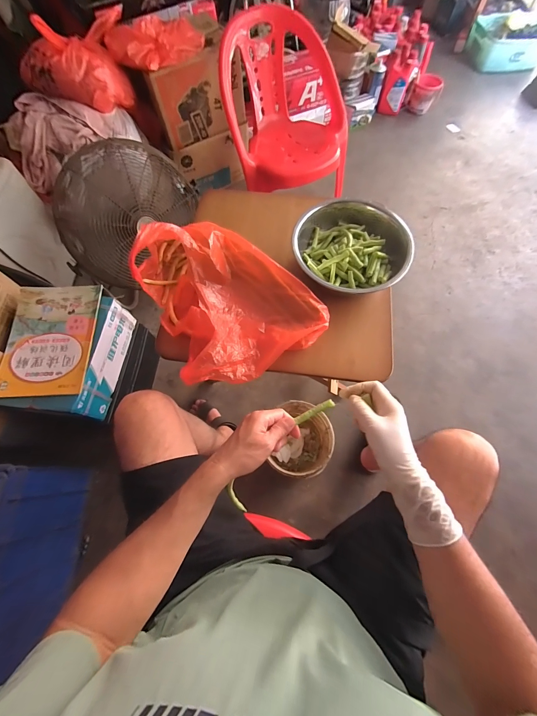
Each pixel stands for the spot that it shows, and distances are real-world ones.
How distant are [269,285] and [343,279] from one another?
0.537 ft

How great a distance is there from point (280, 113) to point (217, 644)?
1.538 meters

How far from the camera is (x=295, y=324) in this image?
0.535 m

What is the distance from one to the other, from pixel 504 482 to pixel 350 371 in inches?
30.14

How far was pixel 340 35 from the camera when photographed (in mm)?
1374

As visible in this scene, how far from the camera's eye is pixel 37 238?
97.6cm

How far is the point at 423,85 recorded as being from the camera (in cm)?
160.5

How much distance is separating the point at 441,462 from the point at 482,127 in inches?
85.39

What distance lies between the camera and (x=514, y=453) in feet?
3.014

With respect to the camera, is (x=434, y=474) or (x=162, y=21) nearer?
(x=434, y=474)

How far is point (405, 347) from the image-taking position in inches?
41.53

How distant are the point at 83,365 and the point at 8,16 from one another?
1348 mm

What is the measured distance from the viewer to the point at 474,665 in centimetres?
29.7

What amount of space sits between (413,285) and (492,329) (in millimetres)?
348

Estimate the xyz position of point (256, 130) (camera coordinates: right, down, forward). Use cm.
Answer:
(-4.6, -92.8, 111.8)

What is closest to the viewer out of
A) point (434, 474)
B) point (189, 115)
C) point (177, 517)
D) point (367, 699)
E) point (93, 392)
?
point (367, 699)

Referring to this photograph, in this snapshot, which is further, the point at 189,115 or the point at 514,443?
the point at 189,115

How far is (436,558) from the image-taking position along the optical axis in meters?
0.331

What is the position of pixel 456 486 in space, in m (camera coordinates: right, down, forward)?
(0.279, 0.190, 0.422)

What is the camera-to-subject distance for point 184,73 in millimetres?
967

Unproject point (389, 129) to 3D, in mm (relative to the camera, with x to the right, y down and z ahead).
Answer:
(722, -1366, 1623)

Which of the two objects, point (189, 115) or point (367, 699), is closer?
point (367, 699)

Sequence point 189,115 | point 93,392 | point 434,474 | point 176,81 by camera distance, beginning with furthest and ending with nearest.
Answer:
point 189,115
point 176,81
point 93,392
point 434,474
